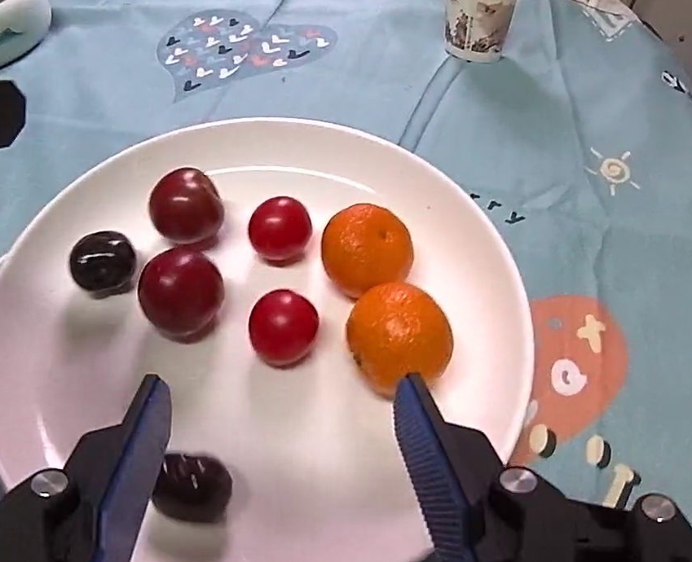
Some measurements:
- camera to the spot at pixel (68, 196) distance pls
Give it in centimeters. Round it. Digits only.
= 24
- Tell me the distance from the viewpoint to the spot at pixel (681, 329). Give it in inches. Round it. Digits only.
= 9
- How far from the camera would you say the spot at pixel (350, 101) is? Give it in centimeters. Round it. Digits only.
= 35
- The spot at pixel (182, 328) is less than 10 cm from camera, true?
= No
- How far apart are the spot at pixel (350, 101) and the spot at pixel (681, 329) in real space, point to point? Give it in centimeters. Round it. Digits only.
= 27
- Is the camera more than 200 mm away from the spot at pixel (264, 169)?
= Yes
